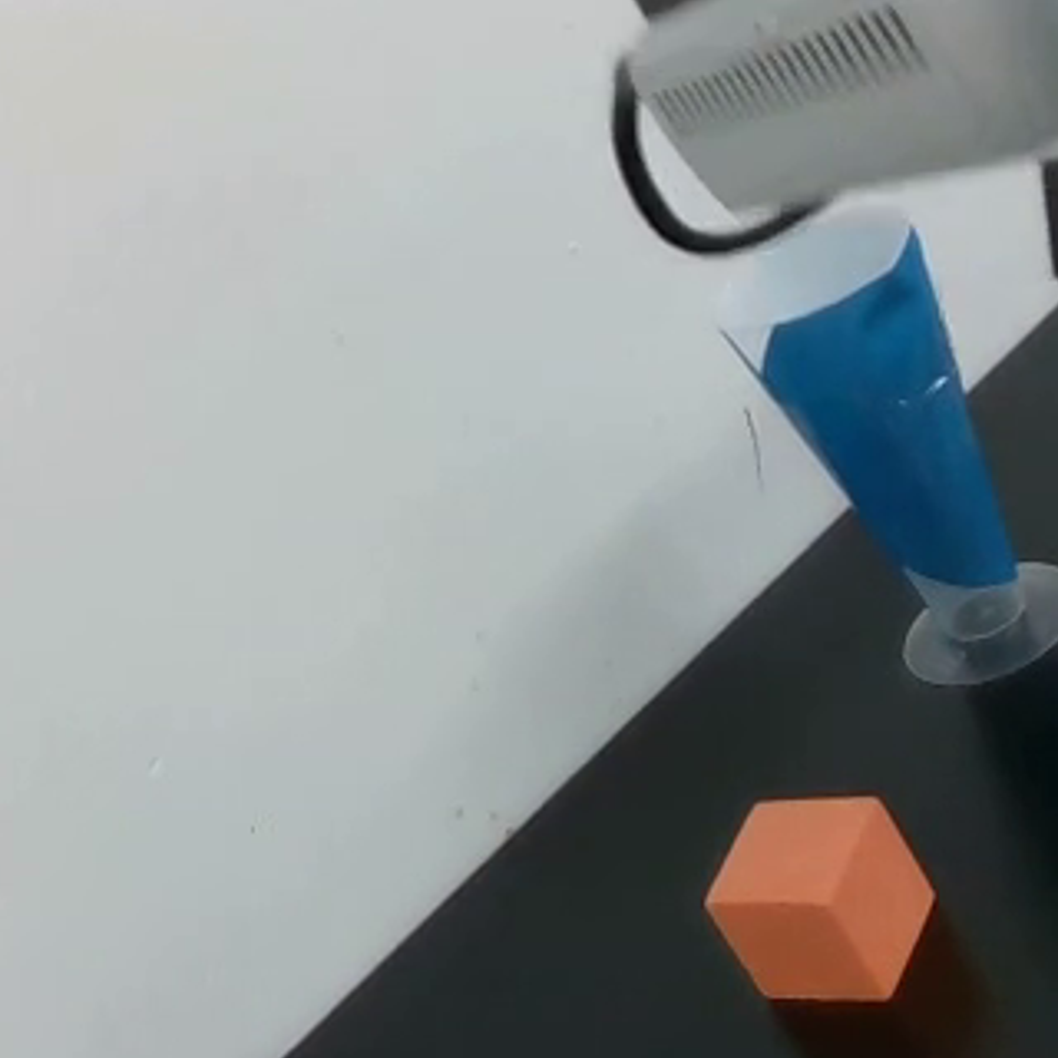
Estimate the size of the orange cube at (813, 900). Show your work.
True span: about 6.2 cm
Edge pixels: (705, 900), (934, 900)
Span in the image = 934 - 705 = 229 px
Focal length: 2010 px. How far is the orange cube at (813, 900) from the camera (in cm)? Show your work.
Depth = focal length * true span / span in the image = 2010 * 6.2 / 229 = 54.4 cm
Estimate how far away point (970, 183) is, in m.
0.740
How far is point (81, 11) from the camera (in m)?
0.549
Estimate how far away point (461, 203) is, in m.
0.623
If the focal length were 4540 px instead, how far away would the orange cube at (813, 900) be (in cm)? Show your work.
Depth = focal length * true span / span in the image = 4540 * 6.2 / 229 = 122.9 cm
